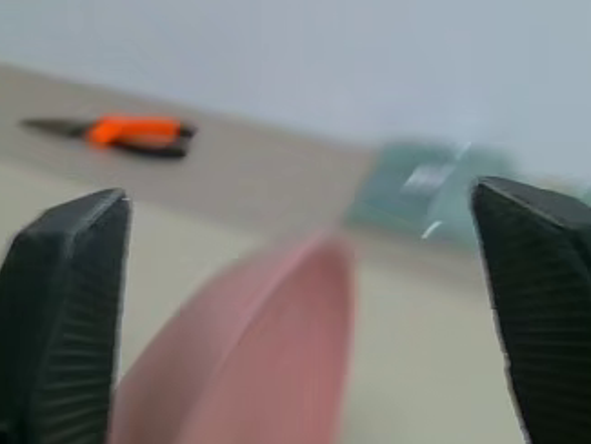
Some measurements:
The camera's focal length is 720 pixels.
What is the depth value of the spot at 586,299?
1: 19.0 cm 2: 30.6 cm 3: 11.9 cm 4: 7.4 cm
4
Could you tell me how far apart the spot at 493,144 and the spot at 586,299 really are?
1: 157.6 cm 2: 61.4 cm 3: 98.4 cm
2
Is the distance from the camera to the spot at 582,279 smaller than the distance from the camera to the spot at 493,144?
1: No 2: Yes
2
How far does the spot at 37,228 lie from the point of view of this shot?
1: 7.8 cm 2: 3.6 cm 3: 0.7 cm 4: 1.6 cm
1
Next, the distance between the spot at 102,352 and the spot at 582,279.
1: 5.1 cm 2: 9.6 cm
1
